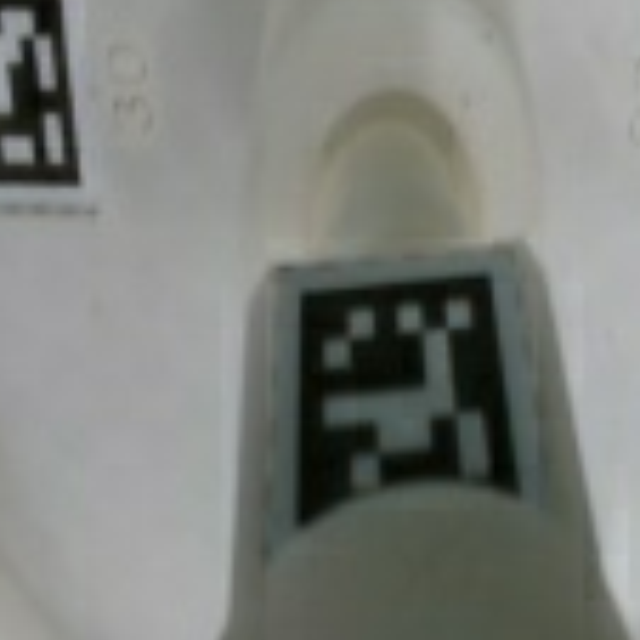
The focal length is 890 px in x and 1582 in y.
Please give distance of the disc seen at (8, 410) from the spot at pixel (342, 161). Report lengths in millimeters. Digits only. 83
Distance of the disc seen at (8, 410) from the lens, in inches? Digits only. 6.8
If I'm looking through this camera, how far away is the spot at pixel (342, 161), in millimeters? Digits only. 120
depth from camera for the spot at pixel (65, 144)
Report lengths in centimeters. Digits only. 15.5
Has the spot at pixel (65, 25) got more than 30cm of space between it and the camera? no
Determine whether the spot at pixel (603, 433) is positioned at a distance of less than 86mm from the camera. no
